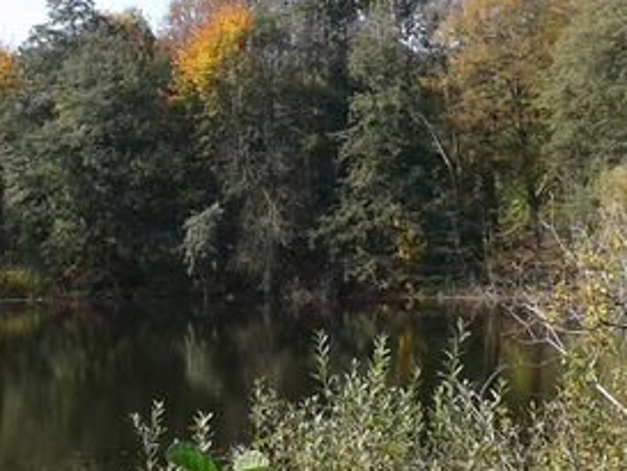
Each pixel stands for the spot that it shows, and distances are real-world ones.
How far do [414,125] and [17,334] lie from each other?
1470 centimetres

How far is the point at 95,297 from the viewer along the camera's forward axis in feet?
148

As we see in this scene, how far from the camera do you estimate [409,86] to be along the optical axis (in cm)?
4219

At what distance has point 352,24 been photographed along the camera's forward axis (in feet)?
156

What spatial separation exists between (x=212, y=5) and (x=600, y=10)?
23.3 m

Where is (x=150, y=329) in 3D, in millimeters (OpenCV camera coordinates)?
(-4465, 2570, 35926)

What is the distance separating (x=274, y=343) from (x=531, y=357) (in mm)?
7487

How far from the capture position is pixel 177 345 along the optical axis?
31302 millimetres

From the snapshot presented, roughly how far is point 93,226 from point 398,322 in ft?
43.3

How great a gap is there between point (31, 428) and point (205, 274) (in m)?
25.5

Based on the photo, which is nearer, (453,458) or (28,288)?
(453,458)

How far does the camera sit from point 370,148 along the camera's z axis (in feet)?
137

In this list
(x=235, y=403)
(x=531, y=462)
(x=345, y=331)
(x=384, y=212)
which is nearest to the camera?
(x=531, y=462)

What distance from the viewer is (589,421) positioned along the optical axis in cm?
658

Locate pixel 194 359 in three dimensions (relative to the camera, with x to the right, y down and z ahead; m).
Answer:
(-2.54, 2.62, 27.88)

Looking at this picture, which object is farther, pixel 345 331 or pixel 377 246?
pixel 377 246

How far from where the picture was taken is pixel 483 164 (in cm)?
4309

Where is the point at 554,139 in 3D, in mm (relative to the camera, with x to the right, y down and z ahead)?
(6741, -2708, 36924)

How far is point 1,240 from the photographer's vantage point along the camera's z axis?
47.8 metres

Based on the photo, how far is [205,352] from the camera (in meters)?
29.3

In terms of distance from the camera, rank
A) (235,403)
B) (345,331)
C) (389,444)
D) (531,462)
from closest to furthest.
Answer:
(389,444) → (531,462) → (235,403) → (345,331)

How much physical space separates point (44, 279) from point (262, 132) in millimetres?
9281
